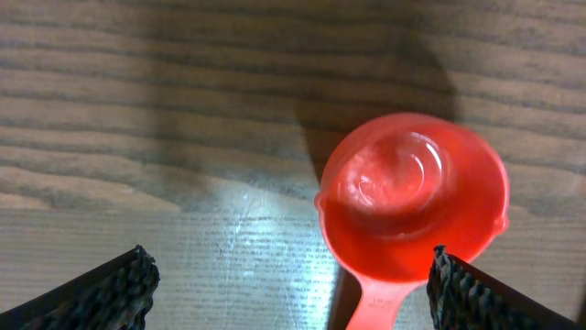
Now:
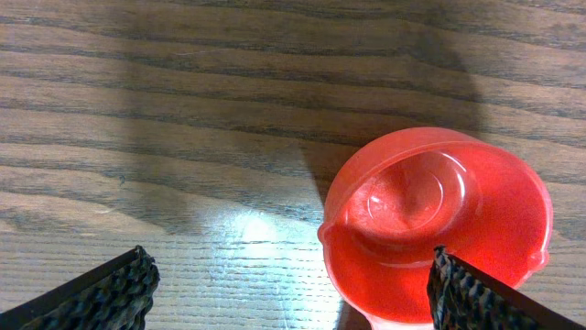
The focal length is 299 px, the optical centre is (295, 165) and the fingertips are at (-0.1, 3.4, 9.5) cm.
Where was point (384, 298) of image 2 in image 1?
[372, 262]
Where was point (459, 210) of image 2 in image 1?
[437, 188]
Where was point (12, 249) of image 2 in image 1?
[46, 225]
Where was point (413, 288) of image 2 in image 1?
[399, 255]
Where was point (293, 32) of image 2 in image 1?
[294, 35]
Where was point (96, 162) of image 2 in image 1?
[122, 147]
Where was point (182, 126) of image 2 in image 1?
[198, 115]
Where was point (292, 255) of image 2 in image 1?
[292, 229]
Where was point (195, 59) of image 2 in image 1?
[210, 57]
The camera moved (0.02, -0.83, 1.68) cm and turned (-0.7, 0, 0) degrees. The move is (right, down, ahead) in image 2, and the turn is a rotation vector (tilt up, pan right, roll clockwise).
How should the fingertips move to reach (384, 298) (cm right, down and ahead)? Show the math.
Same point in image 1: (372, 262)
Lens distortion: small
Corrected for the turn = (372, 262) rotated by (0.7, 0, 0) degrees = (372, 258)
Disparity in y = 258 − 298 = -40 px
Pixels from centre = 258 − 165 = 93 px
Depth = (focal length × move down − pixels from centre × move ahead) / disparity = (299 × (-0.83) − 93 × 1.68) / (-40) = (-248.17 − 156.24) / (-40) = -404.41 / (-40) = 10.1 cm
Right of the camera = (x − centre x) × depth / focal length = (384 − 295) × 10.1 / 299 = 3.0 cm
Down from the camera = (y − centre y) × depth / focal length = (298 − 165) × 10.1 / 299 = 4.5 cm
From the fingertips = (right, down, depth) − fingertips = (3.0, 4.5, 10.1) − (-0.1, 3.4, 9.5) = (3.1, 1.1, 0.6) cm
Is that point where the fingertips would close? maybe
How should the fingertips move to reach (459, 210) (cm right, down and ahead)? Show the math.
Same point in image 1: (437, 188)
Lens distortion: small
Corrected for the turn = (437, 188) rotated by (0.7, 0, 0) degrees = (437, 184)
Disparity in y = 184 − 210 = -26 px
Pixels from centre = 184 − 165 = 19 px
Depth = (focal length × move down − pixels from centre × move ahead) / disparity = (299 × (-0.83) − 19 × 1.68) / (-26) = (-248.17 − 31.92) / (-26) = -280.09 / (-26) = 10.8 cm
Right of the camera = (x − centre x) × depth / focal length = (459 − 295) × 10.8 / 299 = 5.9 cm
Down from the camera = (y − centre y) × depth / focal length = (210 − 165) × 10.8 / 299 = 1.6 cm
From the fingertips = (right, down, depth) − fingertips = (5.9, 1.6, 10.8) − (-0.1, 3.4, 9.5) = (6.0, -1.8, 1.3) cm
Is that point where the fingertips would close? no
